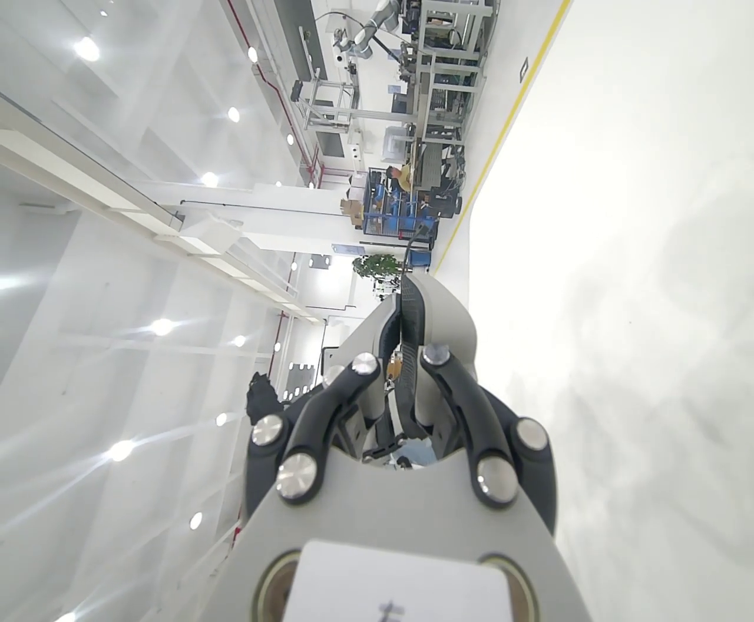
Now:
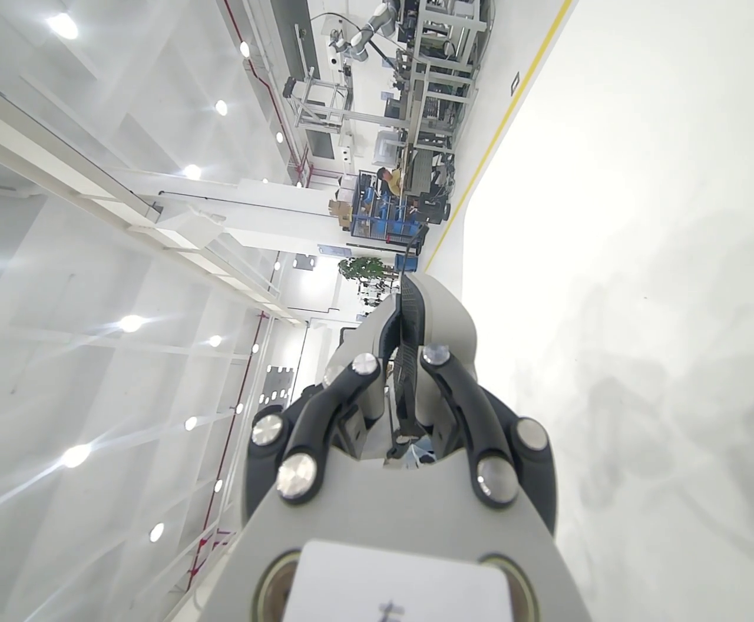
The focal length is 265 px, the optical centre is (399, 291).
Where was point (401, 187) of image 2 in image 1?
[411, 182]
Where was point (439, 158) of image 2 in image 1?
[449, 150]
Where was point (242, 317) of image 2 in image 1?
[263, 317]
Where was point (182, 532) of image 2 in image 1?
[219, 521]
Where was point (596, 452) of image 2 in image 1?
[584, 467]
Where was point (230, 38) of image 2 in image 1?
[238, 44]
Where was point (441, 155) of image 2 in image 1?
[451, 147]
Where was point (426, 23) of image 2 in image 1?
[430, 12]
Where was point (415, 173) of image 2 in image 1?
[425, 167]
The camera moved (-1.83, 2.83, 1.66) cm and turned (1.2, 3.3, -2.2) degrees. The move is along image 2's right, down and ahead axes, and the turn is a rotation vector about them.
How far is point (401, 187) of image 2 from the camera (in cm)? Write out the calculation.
Same point in image 1: (411, 182)
Lens distortion: small
Corrected for the turn = (411, 182) rotated by (-1.2, -3.3, 2.2) degrees = (400, 189)
Shift in y = 189 - 187 = 2 px, too small to triangulate
Depth by eye ≈ 391.6 cm
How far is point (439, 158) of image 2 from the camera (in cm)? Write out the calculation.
Same point in image 1: (449, 150)
Lens distortion: small
Corrected for the turn = (449, 150) rotated by (-1.2, -3.3, 2.2) degrees = (438, 160)
Shift in y = 160 - 158 = 2 px, too small to triangulate
Depth by eye ≈ 394.6 cm
